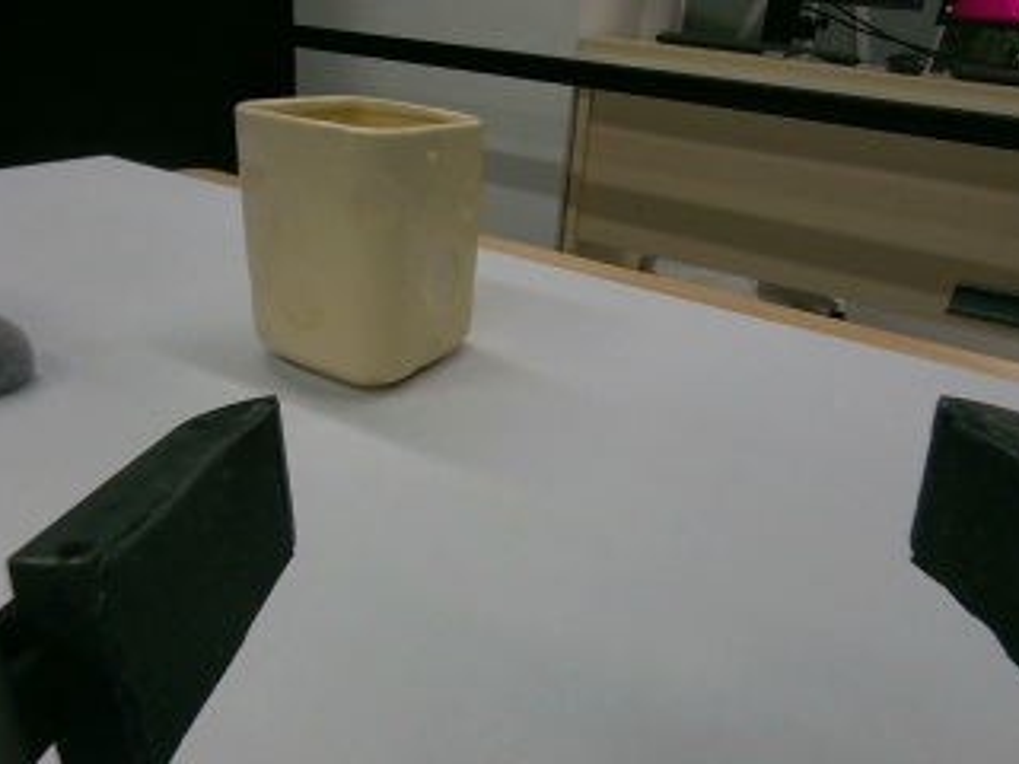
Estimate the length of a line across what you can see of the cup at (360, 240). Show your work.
Physical span ≈ 9.6 cm
Edges: (246, 240), (476, 240)
Apparent span = 476 - 246 = 230 px
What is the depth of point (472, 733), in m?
0.160
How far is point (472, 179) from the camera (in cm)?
29.8
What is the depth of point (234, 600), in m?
0.078
